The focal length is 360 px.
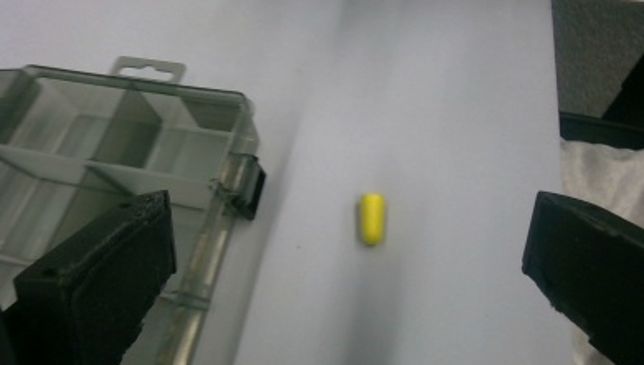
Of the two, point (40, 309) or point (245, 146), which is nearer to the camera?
point (40, 309)

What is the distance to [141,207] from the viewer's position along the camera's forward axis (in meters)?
0.076

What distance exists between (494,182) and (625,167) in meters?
0.132

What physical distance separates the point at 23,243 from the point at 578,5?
143.2 centimetres

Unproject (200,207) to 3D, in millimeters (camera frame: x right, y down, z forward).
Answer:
(-65, 13, 191)

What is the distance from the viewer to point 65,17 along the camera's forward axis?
26.7 centimetres

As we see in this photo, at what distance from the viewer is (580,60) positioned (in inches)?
40.08

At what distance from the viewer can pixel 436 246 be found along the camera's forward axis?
183mm

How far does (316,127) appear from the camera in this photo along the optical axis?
21.5 centimetres

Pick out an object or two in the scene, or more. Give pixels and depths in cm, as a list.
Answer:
- capsule (372, 218): 17.8 cm

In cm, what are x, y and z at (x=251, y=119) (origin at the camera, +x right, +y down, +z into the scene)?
(-3.5, -3.1, 17.9)

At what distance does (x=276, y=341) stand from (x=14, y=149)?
0.513 feet

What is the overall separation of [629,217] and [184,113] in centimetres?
29.5

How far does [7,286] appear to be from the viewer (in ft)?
0.602

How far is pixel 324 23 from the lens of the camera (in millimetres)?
248

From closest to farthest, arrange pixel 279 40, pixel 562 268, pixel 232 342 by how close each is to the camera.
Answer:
pixel 562 268
pixel 232 342
pixel 279 40

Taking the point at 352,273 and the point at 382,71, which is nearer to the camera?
the point at 352,273

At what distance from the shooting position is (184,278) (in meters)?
0.142
